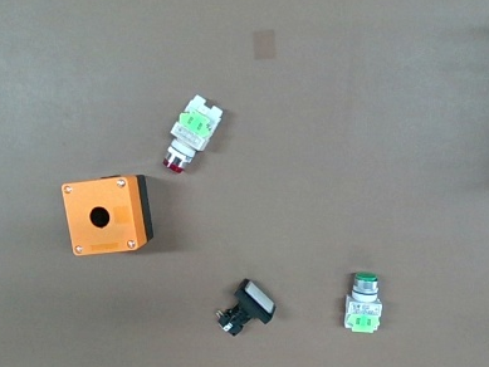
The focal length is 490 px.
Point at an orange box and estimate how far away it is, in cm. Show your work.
Position in the image: (108, 218)
Opposite edges: (102, 179), (112, 251)
Span in the image = √((112 - 102)² + (251 - 179)²) = 73 px
Actual span ≈ 7.5 cm
Depth = focal length · actual span / span in the image = 490 · 7.5 / 73 = 50.3 cm
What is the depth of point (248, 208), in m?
0.558
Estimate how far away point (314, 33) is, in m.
0.517
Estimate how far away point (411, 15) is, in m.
0.508
